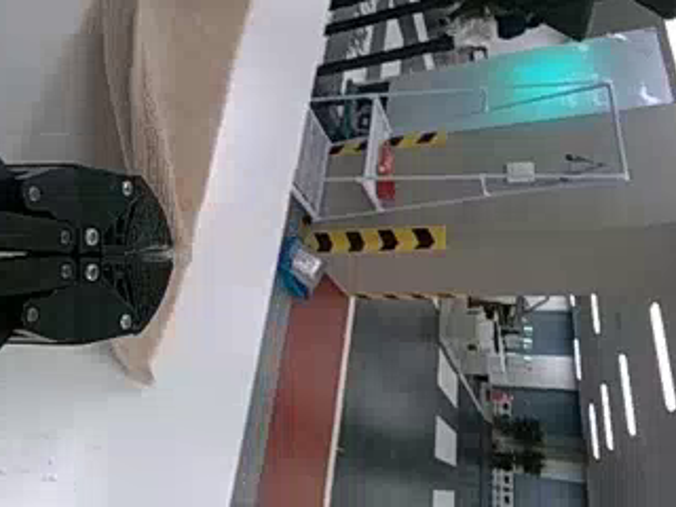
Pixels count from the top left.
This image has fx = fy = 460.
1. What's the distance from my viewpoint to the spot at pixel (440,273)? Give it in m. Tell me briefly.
Estimated at 2.67 meters.
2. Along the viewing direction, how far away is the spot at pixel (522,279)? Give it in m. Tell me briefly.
About 2.61 meters from the camera.
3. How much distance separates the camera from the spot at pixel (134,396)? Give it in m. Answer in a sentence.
That's 0.44 meters.
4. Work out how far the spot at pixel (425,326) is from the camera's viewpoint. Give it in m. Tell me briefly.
Roughly 5.89 meters.
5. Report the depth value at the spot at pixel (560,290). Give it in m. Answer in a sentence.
The spot at pixel (560,290) sits about 2.66 meters away.
